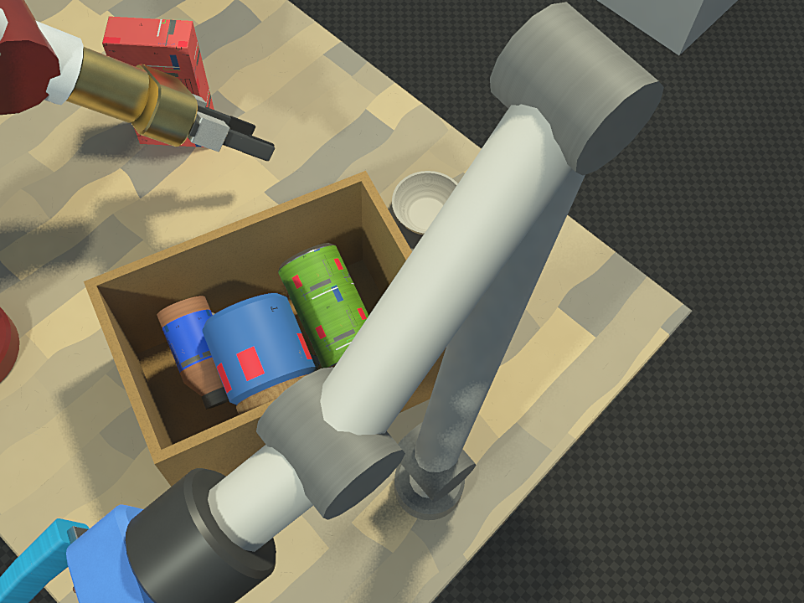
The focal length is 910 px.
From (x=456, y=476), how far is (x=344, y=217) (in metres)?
0.308

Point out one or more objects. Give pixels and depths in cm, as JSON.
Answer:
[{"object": "bowl", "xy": [421, 198], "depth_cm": 112.5}, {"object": "can", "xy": [324, 300], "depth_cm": 91.4}]

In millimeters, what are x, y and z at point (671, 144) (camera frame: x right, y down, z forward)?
(608, -354, 2057)

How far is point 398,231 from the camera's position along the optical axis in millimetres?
911

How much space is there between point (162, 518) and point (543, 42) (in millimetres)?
309

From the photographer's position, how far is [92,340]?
1032 mm

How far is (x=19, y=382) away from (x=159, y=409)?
16.1 centimetres

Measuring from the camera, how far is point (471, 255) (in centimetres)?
43.8

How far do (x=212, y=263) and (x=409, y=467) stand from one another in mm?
291

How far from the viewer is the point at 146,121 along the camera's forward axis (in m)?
0.890

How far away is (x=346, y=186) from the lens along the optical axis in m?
0.933

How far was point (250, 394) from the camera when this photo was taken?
2.767 feet

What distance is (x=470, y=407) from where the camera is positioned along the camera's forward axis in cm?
71.7

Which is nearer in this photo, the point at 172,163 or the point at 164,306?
the point at 164,306

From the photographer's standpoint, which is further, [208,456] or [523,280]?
[208,456]

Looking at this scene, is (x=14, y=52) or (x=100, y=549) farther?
(x=14, y=52)

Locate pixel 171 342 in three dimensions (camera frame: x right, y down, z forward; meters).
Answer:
(-0.229, 0.041, 0.905)

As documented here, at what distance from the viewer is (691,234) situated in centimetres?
195.4
